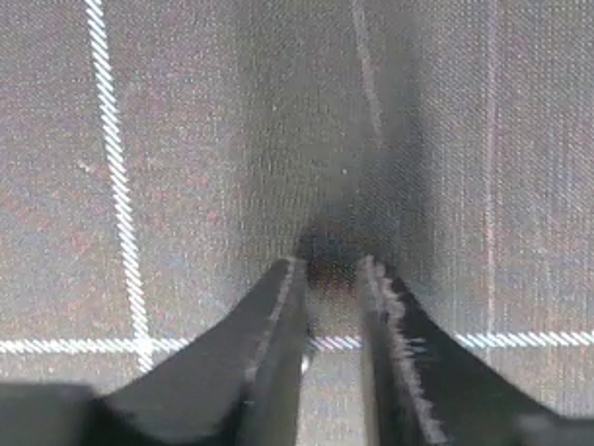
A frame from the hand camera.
Which is at a greater distance from the camera, pixel [332, 131] or pixel [406, 378]?

Pixel [332, 131].

I want the one farther from the camera, pixel [51, 0] or pixel [108, 382].

Pixel [108, 382].

For this image, determine the depth of pixel [94, 228].

~0.157m.

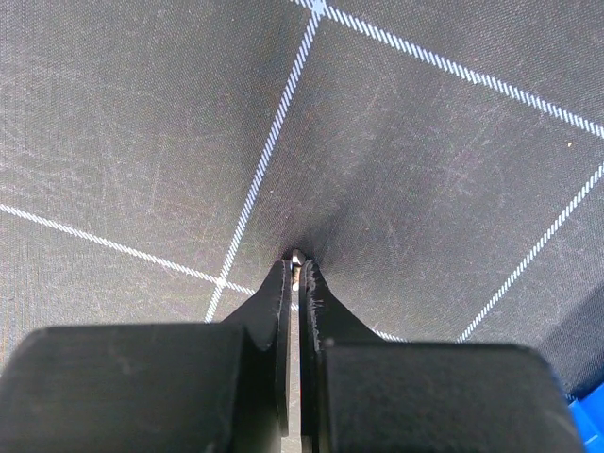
For this image, determine the depth of pixel [444, 72].

~0.113m.

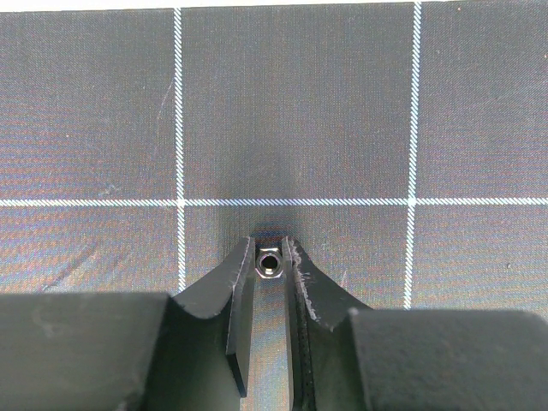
For this image, determine the depth of pixel [275, 300].

~0.154m.

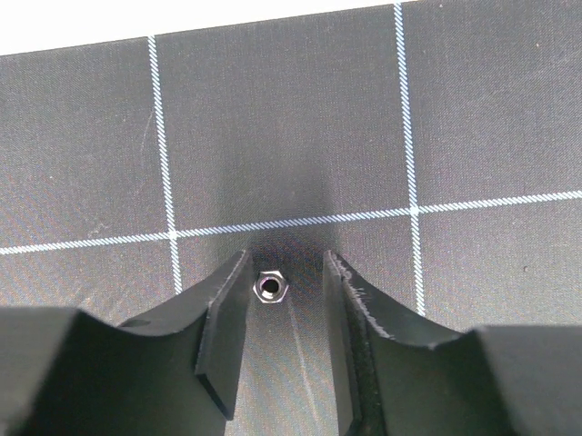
For this image, determine the depth of pixel [45, 175].

~0.155m.

